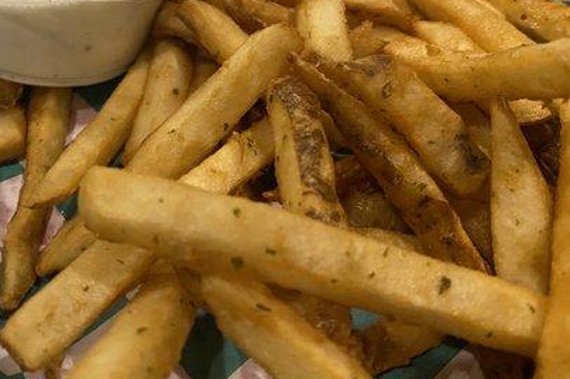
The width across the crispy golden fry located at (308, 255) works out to 12 mm.
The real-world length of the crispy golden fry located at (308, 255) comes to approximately 83 mm.
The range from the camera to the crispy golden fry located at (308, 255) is 193 mm.
